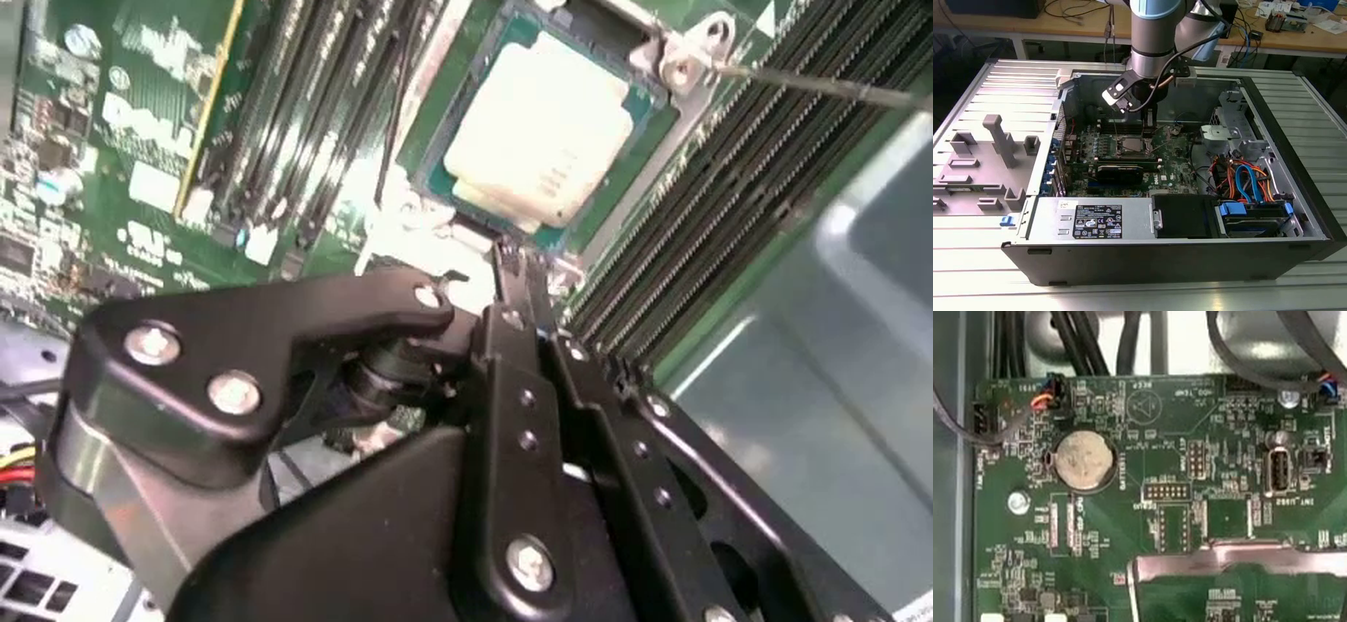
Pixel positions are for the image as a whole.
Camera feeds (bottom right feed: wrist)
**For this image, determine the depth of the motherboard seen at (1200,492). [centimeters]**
19.2 centimeters

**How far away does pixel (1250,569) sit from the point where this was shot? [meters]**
0.187 meters

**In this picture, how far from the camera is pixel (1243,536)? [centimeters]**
18.8 centimeters

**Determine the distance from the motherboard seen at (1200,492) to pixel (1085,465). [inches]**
1.6 inches

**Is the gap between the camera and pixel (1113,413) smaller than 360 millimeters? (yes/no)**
Yes

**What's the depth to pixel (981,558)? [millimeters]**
198 millimeters

